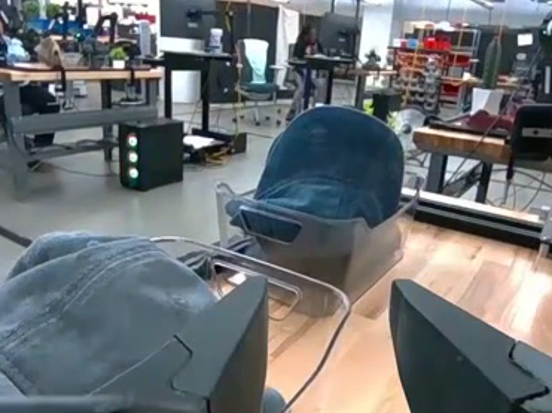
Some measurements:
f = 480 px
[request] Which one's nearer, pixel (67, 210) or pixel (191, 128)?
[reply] Pixel (67, 210), by the look of it.
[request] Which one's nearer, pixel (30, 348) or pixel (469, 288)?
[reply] Pixel (30, 348), by the look of it.
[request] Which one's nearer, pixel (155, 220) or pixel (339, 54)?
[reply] Pixel (155, 220), by the look of it.
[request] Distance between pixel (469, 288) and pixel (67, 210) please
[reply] About 3.05 metres.
